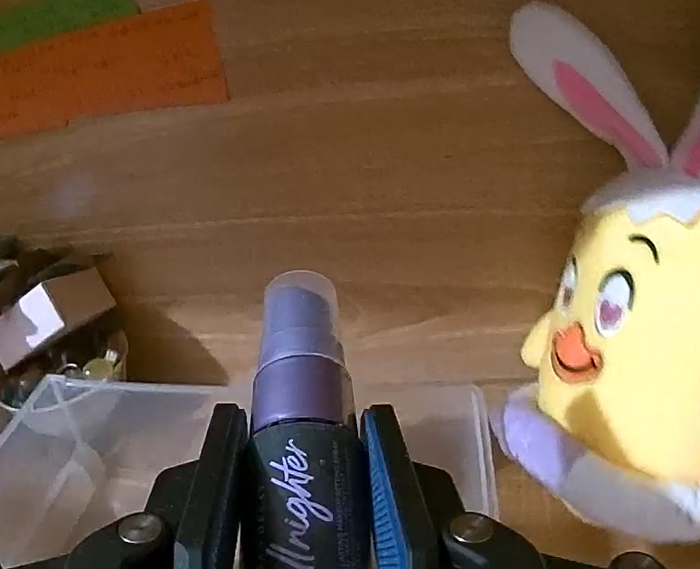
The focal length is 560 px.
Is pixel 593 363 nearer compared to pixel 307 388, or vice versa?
pixel 307 388

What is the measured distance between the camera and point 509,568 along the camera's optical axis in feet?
0.230

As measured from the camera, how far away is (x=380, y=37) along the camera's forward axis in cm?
29.5

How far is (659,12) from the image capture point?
26.1 cm

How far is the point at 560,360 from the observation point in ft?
0.862

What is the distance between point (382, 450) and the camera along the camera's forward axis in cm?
10.1

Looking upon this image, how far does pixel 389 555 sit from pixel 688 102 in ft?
1.047

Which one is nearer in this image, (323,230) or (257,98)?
(257,98)

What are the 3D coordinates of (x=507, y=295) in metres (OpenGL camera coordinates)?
(0.105, -0.007, -0.361)

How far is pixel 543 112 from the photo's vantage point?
0.303 m

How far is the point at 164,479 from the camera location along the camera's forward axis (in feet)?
0.307

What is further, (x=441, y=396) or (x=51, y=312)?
(x=51, y=312)

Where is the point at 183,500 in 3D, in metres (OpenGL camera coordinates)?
(-0.028, -0.037, -0.087)

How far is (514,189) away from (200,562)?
30.0cm

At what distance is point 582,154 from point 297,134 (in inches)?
6.80

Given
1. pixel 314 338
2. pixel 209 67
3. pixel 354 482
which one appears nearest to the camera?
pixel 354 482

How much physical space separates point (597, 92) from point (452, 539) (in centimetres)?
25.6

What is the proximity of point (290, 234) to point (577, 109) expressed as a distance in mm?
193

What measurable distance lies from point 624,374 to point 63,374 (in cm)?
33.5

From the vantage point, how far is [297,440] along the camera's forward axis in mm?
104

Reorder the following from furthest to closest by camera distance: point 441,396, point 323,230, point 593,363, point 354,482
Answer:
point 323,230, point 441,396, point 593,363, point 354,482

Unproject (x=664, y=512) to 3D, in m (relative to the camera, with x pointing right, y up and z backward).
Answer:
(0.132, -0.092, -0.192)

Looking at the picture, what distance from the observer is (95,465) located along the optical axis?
330mm
